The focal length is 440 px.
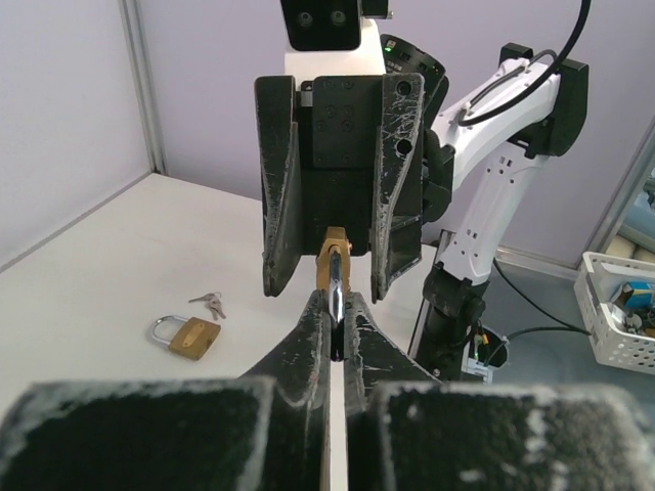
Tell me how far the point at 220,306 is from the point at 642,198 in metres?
1.093

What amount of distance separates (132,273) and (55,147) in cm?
29.5

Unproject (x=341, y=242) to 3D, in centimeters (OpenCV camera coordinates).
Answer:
(0.6, -0.1, 18.5)

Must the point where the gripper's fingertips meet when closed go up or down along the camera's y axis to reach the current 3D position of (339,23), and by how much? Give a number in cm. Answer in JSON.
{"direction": "up", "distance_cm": 13.8}

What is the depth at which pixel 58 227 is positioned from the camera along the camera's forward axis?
2.949ft

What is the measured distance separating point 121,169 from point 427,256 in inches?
28.43

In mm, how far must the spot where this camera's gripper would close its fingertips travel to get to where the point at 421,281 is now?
704

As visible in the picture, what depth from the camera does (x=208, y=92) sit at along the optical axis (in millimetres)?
976

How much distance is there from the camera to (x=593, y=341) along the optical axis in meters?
0.709

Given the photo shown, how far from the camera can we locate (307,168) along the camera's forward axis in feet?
0.804

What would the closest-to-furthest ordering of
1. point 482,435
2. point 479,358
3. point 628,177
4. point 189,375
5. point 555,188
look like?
point 482,435 < point 189,375 < point 479,358 < point 628,177 < point 555,188

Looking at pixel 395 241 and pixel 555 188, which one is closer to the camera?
pixel 395 241

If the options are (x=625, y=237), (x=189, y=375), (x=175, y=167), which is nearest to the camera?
(x=189, y=375)

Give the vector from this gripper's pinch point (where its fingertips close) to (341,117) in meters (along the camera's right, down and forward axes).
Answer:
(0.003, -0.087, 0.086)

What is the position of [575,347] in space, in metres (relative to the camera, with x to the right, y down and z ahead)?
(0.416, 0.171, 0.716)

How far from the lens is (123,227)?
0.908 metres

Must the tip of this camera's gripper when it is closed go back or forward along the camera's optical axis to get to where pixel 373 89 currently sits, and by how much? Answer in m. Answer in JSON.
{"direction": "forward", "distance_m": 0.078}

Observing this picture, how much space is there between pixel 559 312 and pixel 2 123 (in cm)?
101.8

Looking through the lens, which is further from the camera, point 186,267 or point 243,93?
point 243,93

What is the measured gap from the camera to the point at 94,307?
2.398 feet

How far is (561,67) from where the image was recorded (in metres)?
0.446

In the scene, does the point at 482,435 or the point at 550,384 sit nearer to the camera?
the point at 482,435

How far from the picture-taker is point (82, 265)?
81.0 cm

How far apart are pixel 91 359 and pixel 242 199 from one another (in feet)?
1.582

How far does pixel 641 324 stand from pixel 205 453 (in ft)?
2.916

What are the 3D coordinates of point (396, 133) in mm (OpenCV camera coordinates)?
(34, -55, 216)

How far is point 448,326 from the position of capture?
65.0 centimetres
